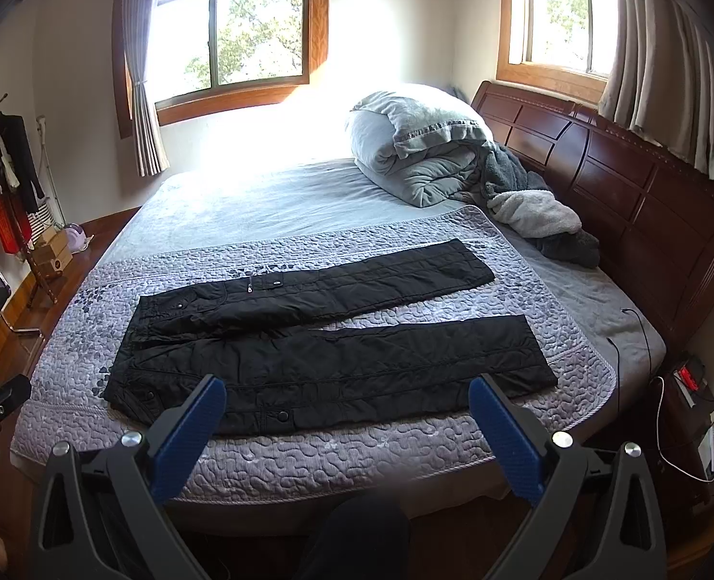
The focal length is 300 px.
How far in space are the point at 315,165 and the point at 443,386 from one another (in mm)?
1393

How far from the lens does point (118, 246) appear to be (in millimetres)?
915

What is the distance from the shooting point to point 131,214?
1.96 meters

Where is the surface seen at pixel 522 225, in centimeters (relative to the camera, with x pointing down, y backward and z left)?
(-23.0, -92.0, -59.3)

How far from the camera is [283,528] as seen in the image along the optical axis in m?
0.41

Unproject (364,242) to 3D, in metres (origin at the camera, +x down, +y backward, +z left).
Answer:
(-0.147, -0.912, -0.023)

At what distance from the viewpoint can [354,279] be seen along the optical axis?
74.6 centimetres

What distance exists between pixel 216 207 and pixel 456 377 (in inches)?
45.59

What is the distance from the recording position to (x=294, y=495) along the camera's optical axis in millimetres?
372

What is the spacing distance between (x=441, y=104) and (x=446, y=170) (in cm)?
28.9

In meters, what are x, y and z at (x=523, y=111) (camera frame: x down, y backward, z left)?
(-0.968, -1.197, -0.909)

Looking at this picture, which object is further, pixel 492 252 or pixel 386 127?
pixel 386 127

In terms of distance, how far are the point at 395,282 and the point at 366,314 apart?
0.13 m

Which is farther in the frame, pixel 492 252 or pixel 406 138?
pixel 406 138

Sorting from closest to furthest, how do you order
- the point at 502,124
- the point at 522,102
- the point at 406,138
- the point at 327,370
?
the point at 327,370 → the point at 406,138 → the point at 522,102 → the point at 502,124

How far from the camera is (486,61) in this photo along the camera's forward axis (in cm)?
142.3

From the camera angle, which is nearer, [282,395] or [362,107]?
[282,395]

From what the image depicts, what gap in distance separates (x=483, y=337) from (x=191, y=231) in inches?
41.26

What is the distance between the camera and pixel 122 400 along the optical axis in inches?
16.17

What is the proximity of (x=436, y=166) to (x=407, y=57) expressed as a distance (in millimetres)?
1441

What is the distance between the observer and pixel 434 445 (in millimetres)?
434

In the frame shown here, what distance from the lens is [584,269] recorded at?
829 mm

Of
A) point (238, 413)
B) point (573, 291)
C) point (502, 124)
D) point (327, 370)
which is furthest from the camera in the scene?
point (502, 124)
